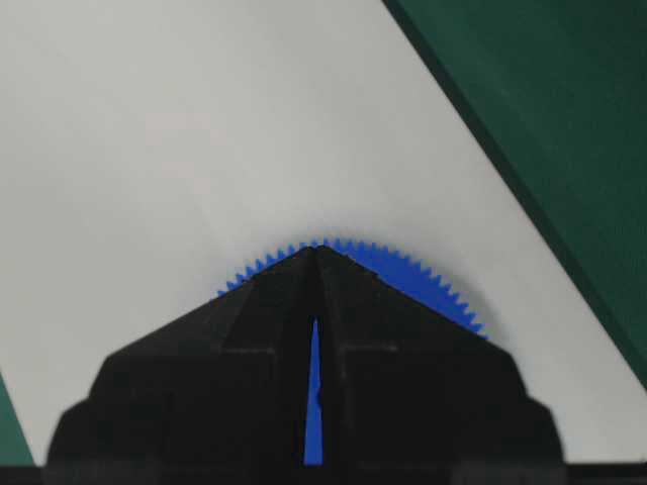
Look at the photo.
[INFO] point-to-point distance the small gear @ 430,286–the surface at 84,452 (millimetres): 193
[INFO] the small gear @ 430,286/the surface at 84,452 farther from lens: small gear @ 430,286
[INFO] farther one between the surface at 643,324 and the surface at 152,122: surface at 152,122
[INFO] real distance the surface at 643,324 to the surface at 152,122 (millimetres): 236
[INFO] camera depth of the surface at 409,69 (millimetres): 296
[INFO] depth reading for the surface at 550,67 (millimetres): 290
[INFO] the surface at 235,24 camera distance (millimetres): 323
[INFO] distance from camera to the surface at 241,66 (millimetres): 315
